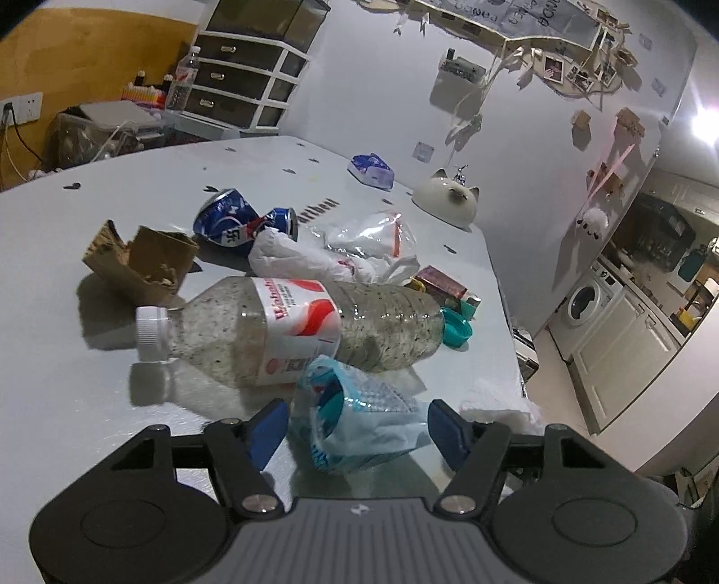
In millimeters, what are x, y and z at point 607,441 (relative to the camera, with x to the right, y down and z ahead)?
(1523, 688, 1551)

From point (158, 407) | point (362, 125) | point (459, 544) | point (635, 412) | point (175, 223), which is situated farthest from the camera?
point (635, 412)

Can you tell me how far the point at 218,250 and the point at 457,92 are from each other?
905mm

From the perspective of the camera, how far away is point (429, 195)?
80.4 centimetres

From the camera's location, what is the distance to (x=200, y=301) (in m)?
0.18

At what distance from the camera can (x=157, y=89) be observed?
0.74m

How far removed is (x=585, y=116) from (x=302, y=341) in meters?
1.11

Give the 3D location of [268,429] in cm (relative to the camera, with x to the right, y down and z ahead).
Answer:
(-3.3, 3.7, 11.6)

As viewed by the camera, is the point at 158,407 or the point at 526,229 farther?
the point at 526,229

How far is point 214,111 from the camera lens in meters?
0.77

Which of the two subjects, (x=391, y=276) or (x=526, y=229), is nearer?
(x=391, y=276)

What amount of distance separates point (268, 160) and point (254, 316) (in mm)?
607

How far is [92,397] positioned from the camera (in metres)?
0.15

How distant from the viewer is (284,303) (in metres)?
0.20

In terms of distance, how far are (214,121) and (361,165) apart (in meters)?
0.47

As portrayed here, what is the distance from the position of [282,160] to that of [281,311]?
0.64m

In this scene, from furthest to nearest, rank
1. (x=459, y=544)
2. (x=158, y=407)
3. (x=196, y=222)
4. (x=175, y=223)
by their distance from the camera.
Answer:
(x=175, y=223), (x=196, y=222), (x=158, y=407), (x=459, y=544)

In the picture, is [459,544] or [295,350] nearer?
[459,544]

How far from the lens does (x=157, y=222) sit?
1.032ft

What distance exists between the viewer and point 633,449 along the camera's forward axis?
4.283 ft

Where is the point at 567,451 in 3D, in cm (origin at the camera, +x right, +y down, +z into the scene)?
(6.2, 3.6, 8.0)

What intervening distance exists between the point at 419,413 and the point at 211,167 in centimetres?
54.9

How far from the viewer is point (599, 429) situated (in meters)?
1.68
